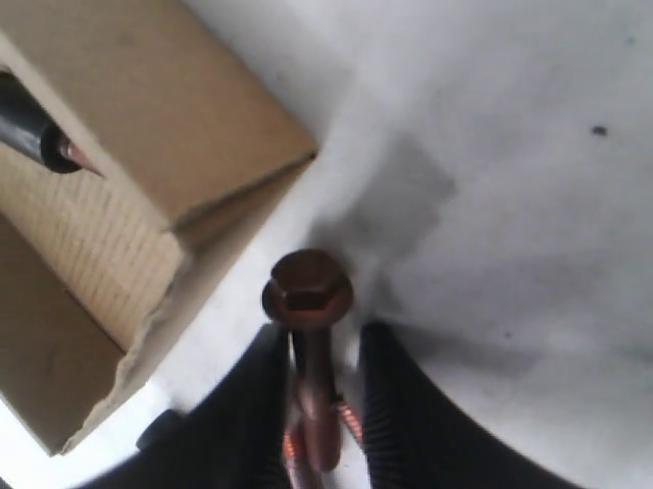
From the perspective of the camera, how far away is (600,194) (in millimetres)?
76

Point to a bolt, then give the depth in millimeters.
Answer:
[308, 295], 103 millimeters

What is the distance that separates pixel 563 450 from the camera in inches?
3.94

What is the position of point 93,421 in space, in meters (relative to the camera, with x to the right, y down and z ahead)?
(-0.071, 0.060, 0.153)

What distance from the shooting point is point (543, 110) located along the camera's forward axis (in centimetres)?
7.6

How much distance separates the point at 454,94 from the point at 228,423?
0.206 feet

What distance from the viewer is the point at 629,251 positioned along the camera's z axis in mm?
77

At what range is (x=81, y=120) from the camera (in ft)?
0.24

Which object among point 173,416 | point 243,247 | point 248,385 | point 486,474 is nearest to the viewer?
point 486,474

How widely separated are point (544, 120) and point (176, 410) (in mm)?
176

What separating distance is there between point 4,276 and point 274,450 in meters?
0.15

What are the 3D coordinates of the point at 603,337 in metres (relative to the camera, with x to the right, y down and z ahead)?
(0.047, 0.020, 0.086)

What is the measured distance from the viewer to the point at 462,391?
0.11 metres

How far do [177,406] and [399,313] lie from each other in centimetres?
12.4

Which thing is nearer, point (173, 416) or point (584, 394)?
point (584, 394)

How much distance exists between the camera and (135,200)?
7.3 cm

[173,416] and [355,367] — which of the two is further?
[173,416]

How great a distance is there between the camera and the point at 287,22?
0.09m
